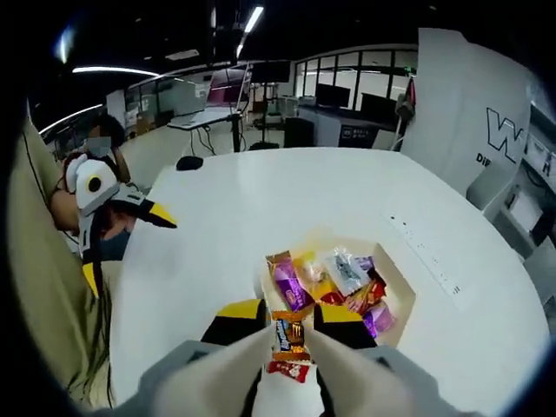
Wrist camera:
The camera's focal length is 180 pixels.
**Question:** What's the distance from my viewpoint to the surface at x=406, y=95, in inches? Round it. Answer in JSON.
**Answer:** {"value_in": 63}

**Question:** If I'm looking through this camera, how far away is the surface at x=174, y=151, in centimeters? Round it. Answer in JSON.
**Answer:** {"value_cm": 272}

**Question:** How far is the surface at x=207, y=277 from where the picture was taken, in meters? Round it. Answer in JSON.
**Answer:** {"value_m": 0.25}

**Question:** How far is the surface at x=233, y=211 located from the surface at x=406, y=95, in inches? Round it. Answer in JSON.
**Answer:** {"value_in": 103}

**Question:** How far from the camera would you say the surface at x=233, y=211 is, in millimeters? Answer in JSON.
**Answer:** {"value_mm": 368}

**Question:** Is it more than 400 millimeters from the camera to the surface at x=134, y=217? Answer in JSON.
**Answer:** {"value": false}

